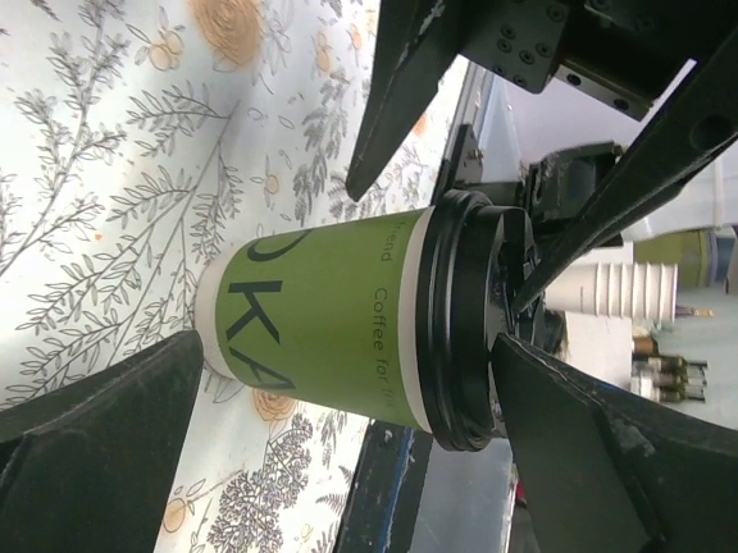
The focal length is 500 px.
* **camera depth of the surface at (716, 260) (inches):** 98
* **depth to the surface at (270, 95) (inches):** 10
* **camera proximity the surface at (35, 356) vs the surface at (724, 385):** surface at (35, 356)
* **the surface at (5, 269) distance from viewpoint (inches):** 5
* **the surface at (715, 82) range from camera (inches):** 5
